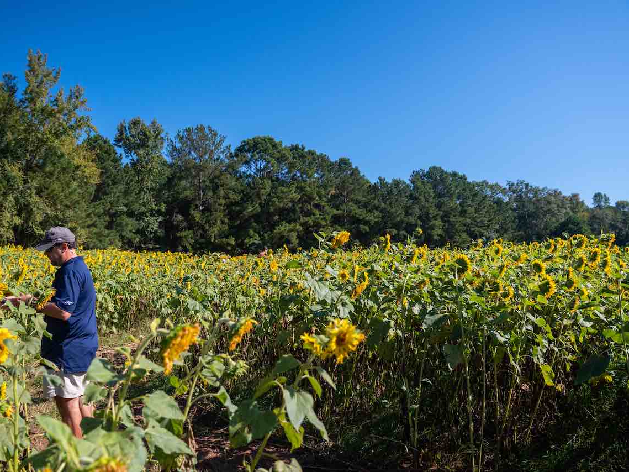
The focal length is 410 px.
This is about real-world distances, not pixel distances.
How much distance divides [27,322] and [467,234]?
4911 centimetres

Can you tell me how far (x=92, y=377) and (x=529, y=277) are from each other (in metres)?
2.54

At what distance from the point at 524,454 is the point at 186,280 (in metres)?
3.63

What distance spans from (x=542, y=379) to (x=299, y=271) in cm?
302

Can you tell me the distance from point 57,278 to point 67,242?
255 mm

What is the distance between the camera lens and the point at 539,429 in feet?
8.94

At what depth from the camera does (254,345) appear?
4.10 m

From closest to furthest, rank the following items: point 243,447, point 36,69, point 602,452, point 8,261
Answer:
point 602,452 < point 243,447 < point 8,261 < point 36,69

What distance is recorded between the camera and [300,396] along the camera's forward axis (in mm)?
1183

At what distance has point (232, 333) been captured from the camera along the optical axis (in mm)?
1307

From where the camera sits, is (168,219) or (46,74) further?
(168,219)

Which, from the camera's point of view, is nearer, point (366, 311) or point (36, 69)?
point (366, 311)

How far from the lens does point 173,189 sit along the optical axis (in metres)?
37.0

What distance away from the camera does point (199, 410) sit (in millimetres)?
3599

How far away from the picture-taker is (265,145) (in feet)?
139

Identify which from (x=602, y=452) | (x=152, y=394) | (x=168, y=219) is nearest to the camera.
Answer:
(x=152, y=394)

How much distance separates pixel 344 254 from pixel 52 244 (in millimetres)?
4694

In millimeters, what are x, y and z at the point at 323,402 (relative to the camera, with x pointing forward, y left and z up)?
(3187, -70, -1282)

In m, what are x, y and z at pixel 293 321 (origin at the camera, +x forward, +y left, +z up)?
(3.45, 0.18, -0.72)

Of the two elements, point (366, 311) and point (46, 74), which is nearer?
point (366, 311)

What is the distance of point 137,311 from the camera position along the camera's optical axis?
6738 mm

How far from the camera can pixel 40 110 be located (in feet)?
91.6

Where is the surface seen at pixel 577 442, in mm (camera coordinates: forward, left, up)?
(2538, -1581, -1244)
